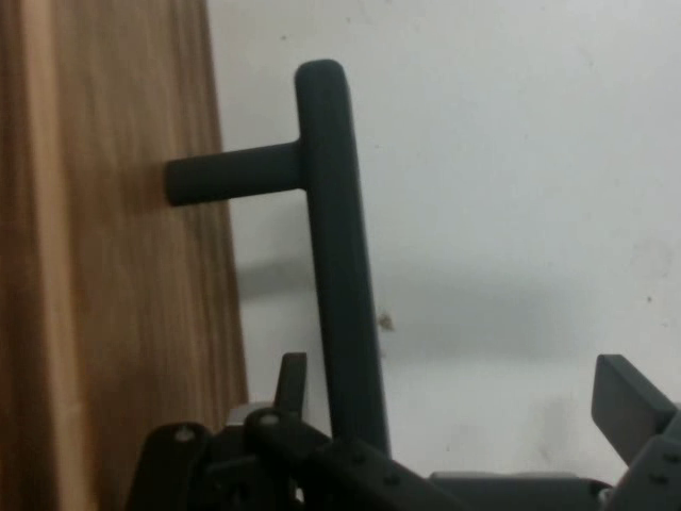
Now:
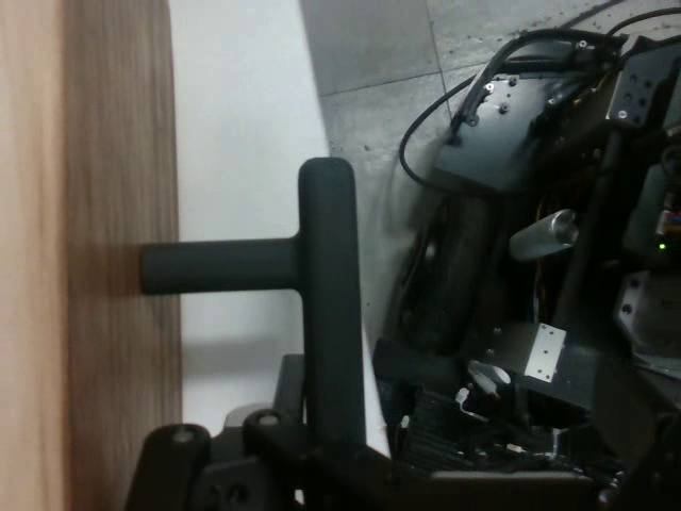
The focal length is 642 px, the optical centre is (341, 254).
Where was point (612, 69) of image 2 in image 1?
out of view
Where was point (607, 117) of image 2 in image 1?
out of view
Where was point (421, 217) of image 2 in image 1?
out of view
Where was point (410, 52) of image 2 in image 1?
out of view
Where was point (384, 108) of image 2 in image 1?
out of view
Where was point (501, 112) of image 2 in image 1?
out of view
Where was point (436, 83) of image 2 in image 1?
out of view
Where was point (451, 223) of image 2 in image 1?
out of view
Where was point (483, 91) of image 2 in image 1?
out of view
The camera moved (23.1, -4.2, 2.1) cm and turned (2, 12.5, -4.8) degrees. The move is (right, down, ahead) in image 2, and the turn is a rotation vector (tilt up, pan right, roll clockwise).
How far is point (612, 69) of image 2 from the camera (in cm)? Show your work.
In image 1: out of view, so can't triangulate
Estimated depth ~ 57.1 cm
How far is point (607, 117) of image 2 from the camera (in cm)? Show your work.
In image 1: out of view, so can't triangulate
Estimated depth ~ 52.9 cm
